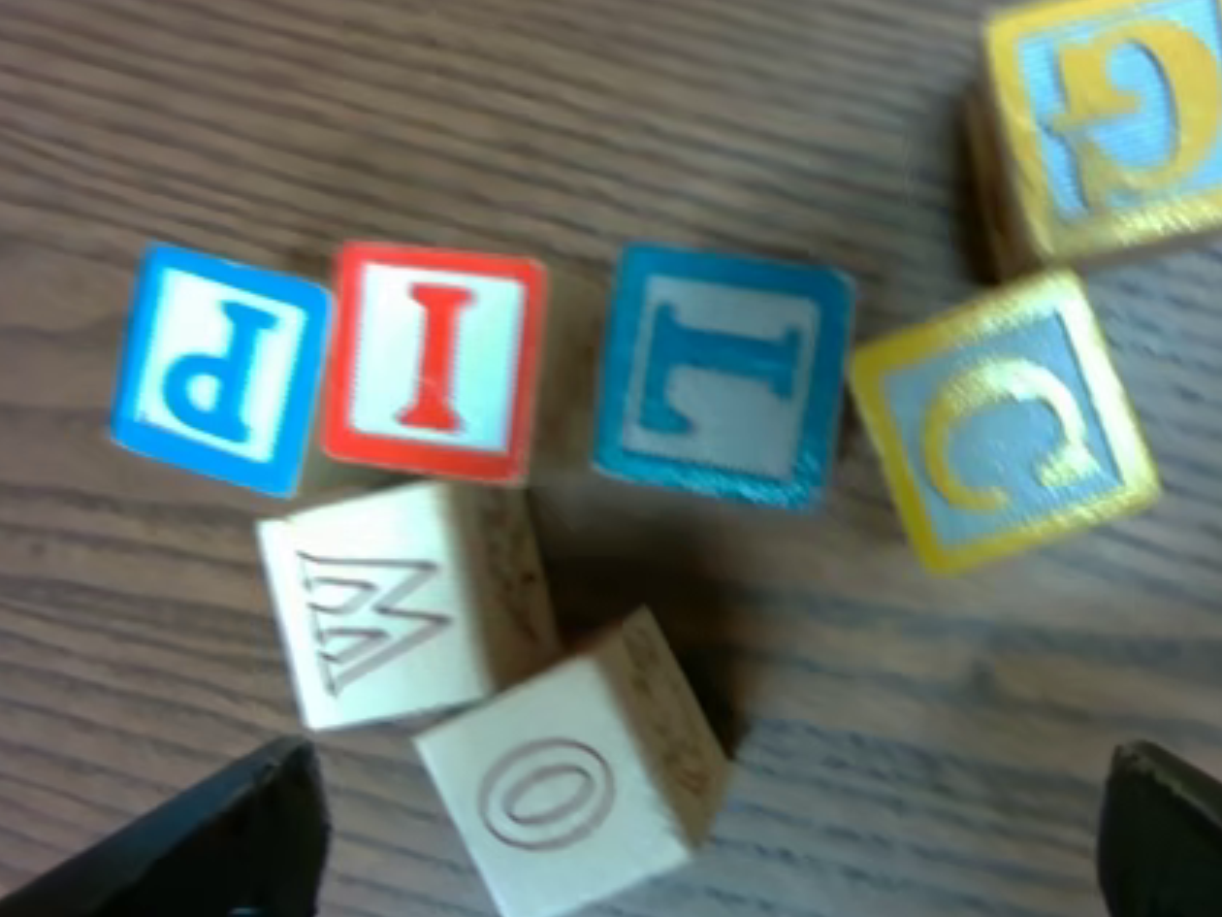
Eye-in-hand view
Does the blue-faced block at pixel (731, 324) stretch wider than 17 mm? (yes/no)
Yes.
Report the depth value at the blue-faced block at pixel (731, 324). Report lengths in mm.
Approx. 118 mm.
